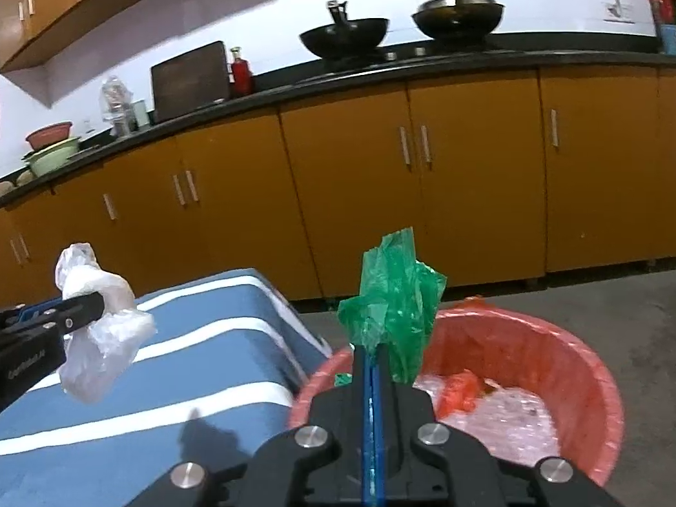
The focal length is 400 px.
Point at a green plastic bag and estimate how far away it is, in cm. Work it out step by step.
Position in the image: (394, 309)
Edge pixels: (359, 291), (435, 315)
Span in pixels = √((435 - 359)² + (315 - 291)²) = 80 px
Actual span ≈ 3.1 cm
Distance from the camera = focal length × actual span / span in pixels = 400 × 3.1 / 80 = 15.5 cm
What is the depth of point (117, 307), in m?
0.203
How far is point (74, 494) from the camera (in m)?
0.243
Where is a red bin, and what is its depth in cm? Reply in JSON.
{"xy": [512, 350], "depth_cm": 39.6}
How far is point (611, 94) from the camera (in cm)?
92.9
